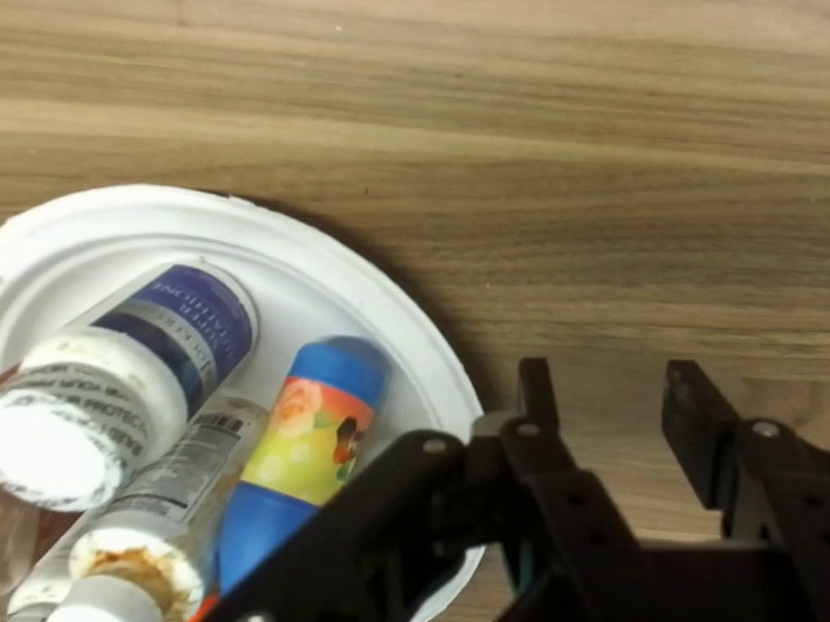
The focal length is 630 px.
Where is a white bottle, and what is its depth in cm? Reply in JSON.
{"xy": [117, 378], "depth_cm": 16.9}
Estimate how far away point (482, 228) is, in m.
0.218
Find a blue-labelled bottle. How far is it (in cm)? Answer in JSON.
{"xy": [302, 460], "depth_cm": 20.3}
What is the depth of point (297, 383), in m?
0.213
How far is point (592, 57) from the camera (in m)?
0.193
